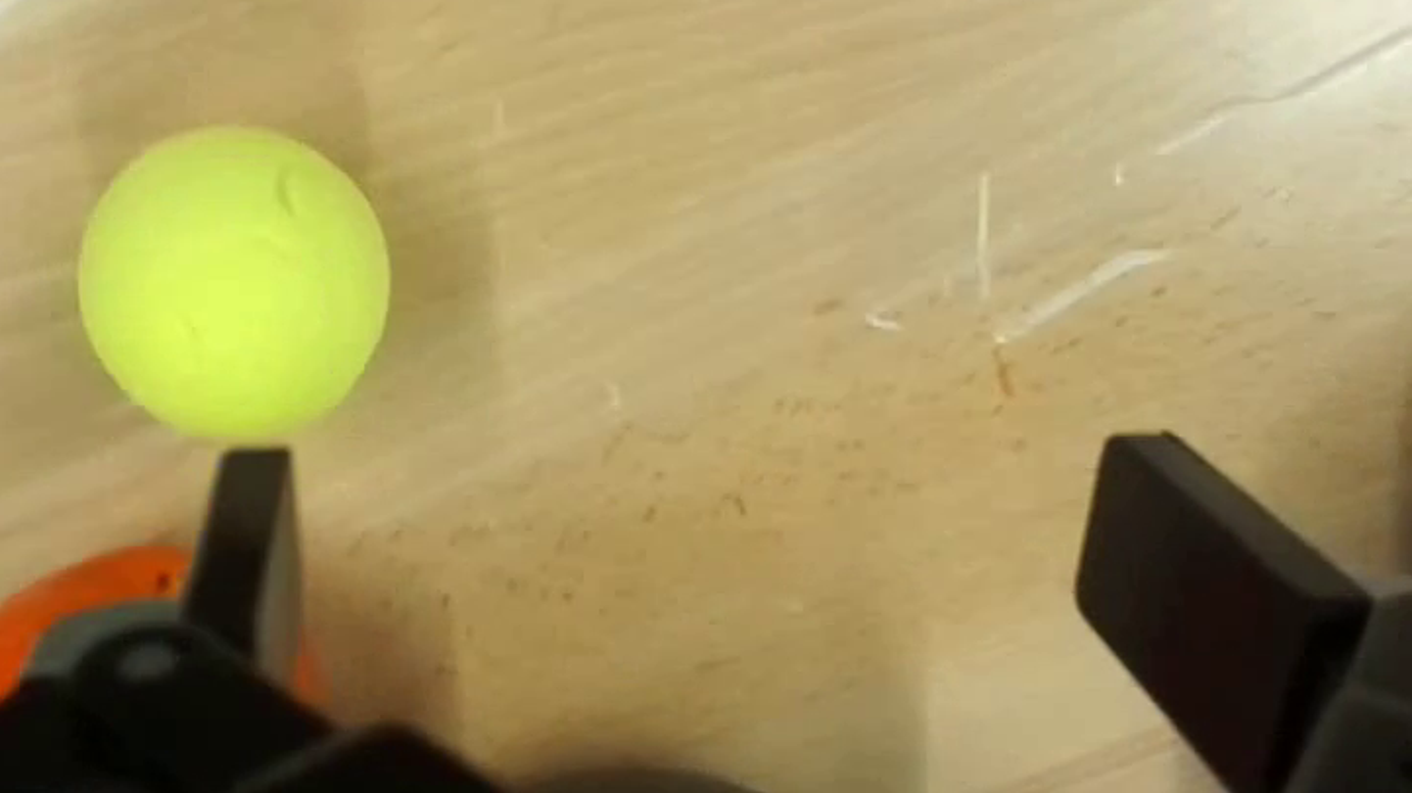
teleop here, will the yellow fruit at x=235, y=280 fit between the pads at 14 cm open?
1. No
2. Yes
2.

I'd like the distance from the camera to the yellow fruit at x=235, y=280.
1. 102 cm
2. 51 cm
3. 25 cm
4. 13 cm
3.

